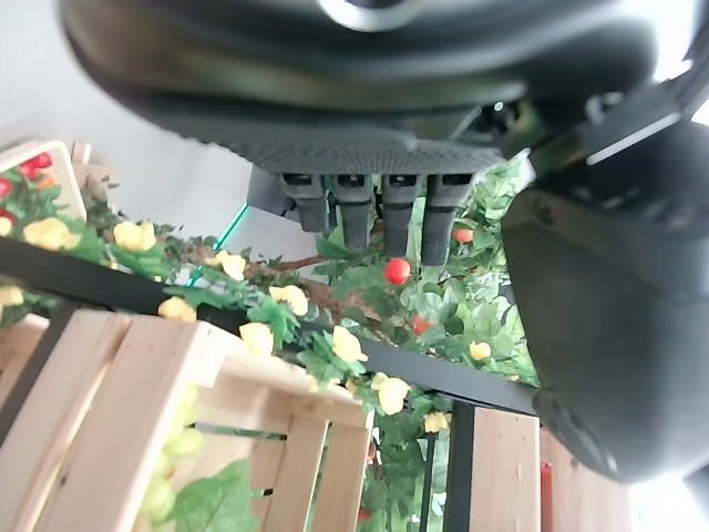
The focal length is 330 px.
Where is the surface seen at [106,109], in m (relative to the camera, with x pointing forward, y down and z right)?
(1.124, -0.569, -0.888)

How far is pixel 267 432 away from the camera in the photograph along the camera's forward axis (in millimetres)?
504

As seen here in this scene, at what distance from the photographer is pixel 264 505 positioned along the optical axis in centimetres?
50.0

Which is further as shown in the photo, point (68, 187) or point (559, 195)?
point (68, 187)

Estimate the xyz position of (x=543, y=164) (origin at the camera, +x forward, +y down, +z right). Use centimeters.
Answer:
(6.2, -2.1, 3.2)

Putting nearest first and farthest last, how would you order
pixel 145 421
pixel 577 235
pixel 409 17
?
pixel 409 17 < pixel 577 235 < pixel 145 421

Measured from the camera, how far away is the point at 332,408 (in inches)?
21.45

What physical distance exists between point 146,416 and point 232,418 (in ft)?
0.92

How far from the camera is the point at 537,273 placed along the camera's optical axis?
0.07 metres

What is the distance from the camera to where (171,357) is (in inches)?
7.81

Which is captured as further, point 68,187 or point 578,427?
point 68,187

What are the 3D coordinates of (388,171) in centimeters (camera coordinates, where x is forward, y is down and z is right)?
(8.1, -2.6, 0.4)

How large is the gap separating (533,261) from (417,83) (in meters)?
0.04

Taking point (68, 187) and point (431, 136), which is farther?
point (68, 187)

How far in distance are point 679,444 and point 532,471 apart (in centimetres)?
27.2

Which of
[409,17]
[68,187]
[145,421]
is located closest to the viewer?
[409,17]

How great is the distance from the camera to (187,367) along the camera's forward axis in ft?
0.66

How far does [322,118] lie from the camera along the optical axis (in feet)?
0.17

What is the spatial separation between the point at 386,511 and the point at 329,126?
105.5cm

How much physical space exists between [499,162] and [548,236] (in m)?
0.02

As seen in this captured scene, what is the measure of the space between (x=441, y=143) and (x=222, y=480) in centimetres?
39.6

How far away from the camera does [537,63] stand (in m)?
0.04

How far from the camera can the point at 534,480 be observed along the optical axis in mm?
286
